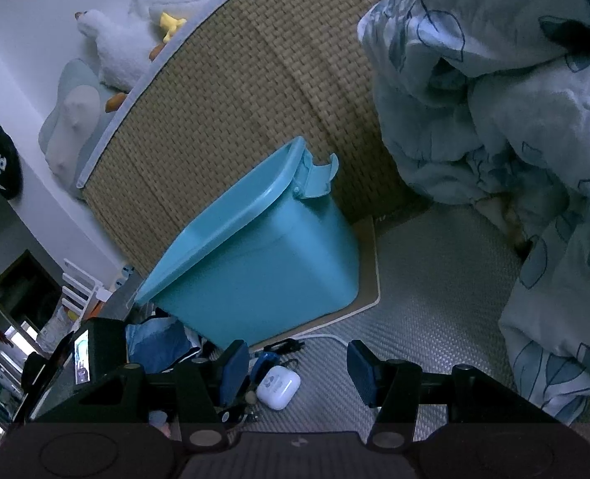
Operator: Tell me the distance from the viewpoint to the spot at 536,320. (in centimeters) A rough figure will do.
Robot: Roughly 13 cm from the viewpoint.
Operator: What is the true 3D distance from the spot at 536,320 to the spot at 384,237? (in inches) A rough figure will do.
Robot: ~10 in
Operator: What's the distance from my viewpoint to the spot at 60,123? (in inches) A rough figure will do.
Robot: 21 in from the camera.
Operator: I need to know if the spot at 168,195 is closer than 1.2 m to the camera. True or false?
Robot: True.
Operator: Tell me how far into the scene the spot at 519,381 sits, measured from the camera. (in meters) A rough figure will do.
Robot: Approximately 0.13 m.
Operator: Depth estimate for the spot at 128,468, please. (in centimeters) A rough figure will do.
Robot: Estimated at 4 cm.
